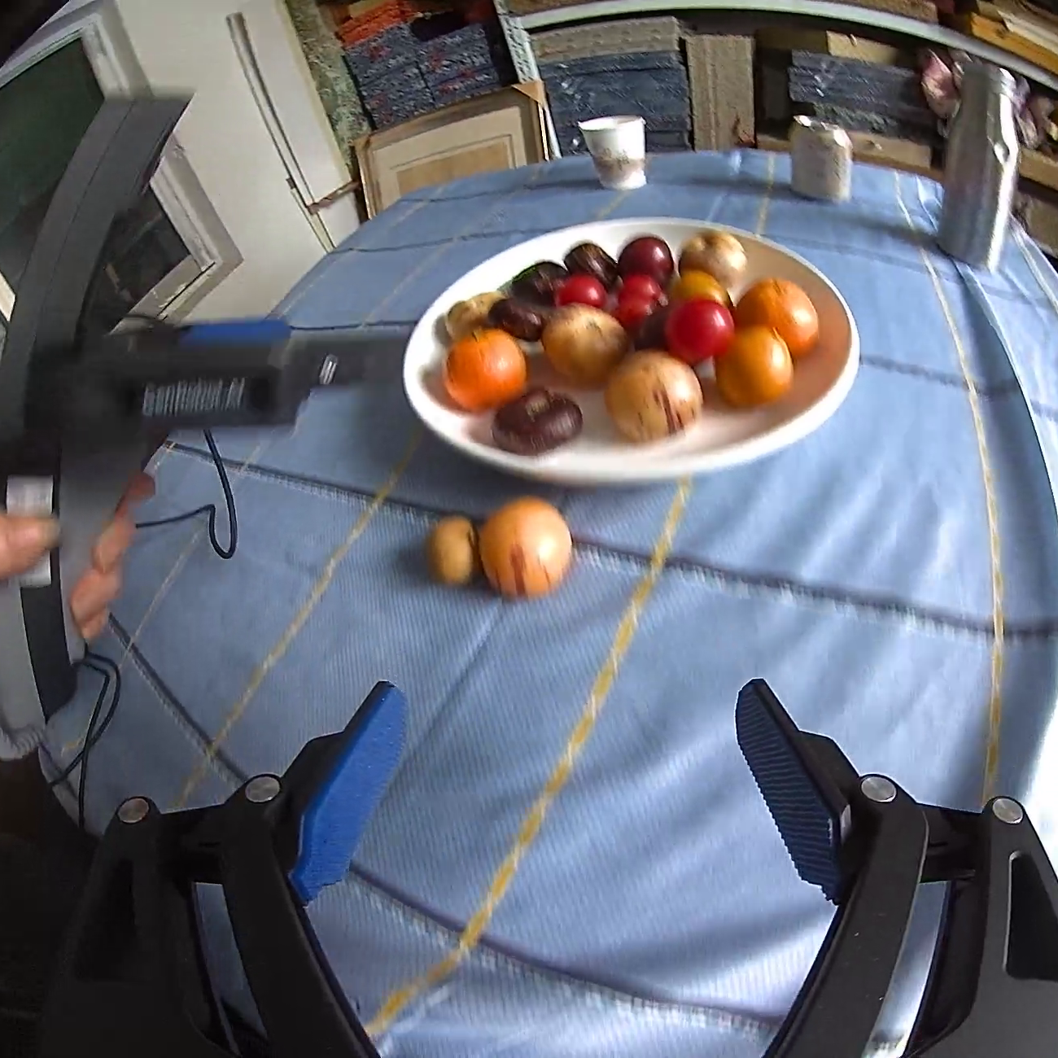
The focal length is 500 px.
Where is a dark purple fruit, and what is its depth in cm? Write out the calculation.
Pixel: (540, 420)
Endpoints: (496, 442), (575, 402)
Size in the image = sqrt((575 - 496)^2 + (442 - 402)^2) = 89 px
Actual size: about 4.1 cm
Distance from the camera = focal length * actual size / size in the image = 500 * 4.1 / 89 = 23.0 cm
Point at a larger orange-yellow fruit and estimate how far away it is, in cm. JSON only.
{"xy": [780, 306], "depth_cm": 21.7}
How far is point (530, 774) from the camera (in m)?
0.170
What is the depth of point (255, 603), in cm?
24.5
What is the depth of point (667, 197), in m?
0.425
